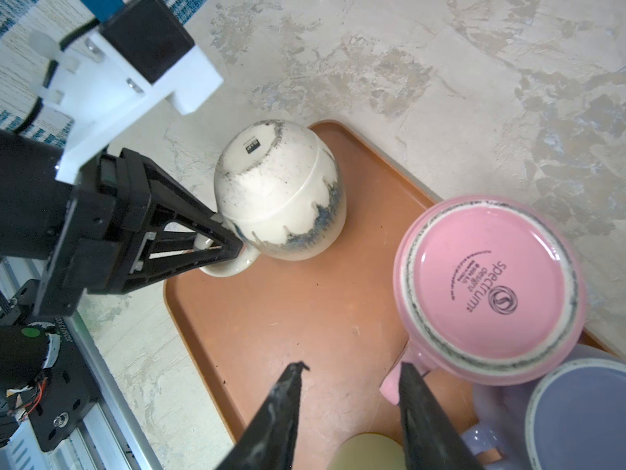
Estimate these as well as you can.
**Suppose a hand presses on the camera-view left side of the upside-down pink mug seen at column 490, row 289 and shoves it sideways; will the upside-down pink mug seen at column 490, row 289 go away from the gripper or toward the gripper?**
away from the gripper

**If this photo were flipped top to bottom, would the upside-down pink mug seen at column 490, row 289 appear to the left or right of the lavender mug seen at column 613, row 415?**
left

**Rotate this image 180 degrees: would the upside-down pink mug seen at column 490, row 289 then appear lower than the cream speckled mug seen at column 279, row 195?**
no

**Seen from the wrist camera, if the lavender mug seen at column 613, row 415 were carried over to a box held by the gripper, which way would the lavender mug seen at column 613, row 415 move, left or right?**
left

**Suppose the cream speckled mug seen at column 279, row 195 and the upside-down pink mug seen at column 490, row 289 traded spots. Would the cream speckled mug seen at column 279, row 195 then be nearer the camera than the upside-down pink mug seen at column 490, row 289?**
yes

